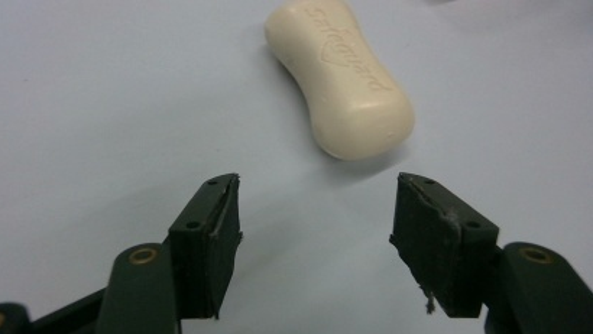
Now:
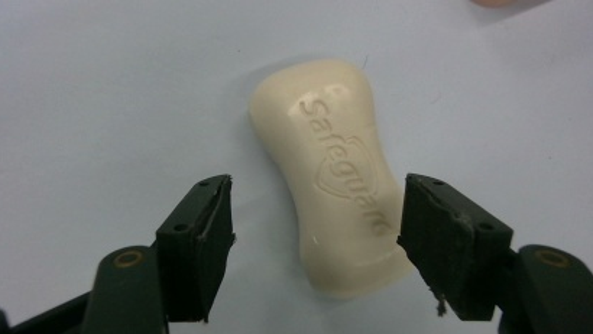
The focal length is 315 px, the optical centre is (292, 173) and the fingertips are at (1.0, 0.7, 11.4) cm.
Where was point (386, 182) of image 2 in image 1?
[375, 63]
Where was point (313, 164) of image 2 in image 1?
[317, 46]
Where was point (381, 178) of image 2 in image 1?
[371, 58]
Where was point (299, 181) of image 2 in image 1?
[308, 62]
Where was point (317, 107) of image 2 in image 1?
[317, 13]
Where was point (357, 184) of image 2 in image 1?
[353, 58]
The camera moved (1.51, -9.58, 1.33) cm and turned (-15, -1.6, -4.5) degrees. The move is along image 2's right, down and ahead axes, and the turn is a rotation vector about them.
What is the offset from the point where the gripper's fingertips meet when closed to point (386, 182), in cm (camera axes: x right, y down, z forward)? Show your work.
Match in image 1: (375, 63)
Lens distortion: small
Without the rotation = (375, 63) rotated by (15, 1.6, 4.5) degrees = (410, -34)
Disparity in y = -34 - 182 = -216 px
Pixels from centre = -34 - 173 = -207 px
Depth = (focal length * move down - pixels from centre * move ahead) / disparity = (315 * (-9.58) - (-207) * 1.33) / (-216) = (-3017.7 - (-275.31)) / (-216) = -2742.39 / (-216) = 12.7 cm
Right of the camera = (x - centre x) * depth / focal length = (386 - 292) * 12.7 / 315 = 3.8 cm
Down from the camera = (y - centre y) * depth / focal length = (182 - 173) * 12.7 / 315 = 0.4 cm
From the fingertips = (right, down, depth) - fingertips = (3.8, 0.4, 12.7) - (1.0, 0.7, 11.4) = (2.8, -0.3, 1.3) cm
Would closing now pinch that exact spot? maybe
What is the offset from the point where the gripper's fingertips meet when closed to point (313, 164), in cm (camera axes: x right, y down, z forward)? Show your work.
Match in image 1: (317, 46)
Lens distortion: small
Without the rotation = (317, 46) rotated by (15, 1.6, 4.5) degrees = (346, -61)
Disparity in y = -61 - 164 = -225 px
Pixels from centre = -61 - 173 = -234 px
Depth = (focal length * move down - pixels from centre * move ahead) / disparity = (315 * (-9.58) - (-234) * 1.33) / (-225) = (-3017.7 - (-311.22)) / (-225) = -2706.48 / (-225) = 12.0 cm
Right of the camera = (x - centre x) * depth / focal length = (313 - 292) * 12.0 / 315 = 0.8 cm
Down from the camera = (y - centre y) * depth / focal length = (164 - 173) * 12.0 / 315 = -0.3 cm
From the fingertips = (right, down, depth) - fingertips = (0.8, -0.3, 12.0) - (1.0, 0.7, 11.4) = (-0.2, -1.0, 0.6) cm
Would closing now pinch that exact spot? maybe
